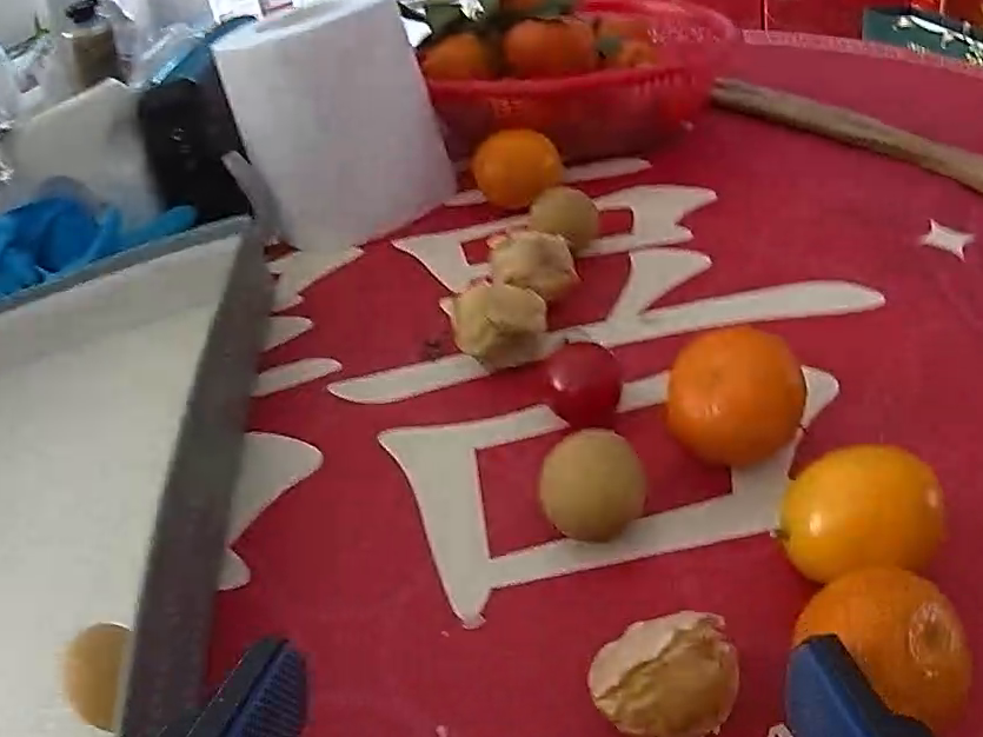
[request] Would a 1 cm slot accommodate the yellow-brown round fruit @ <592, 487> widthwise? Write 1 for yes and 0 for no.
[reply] 0
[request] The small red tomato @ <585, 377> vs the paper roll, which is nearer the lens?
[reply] the small red tomato
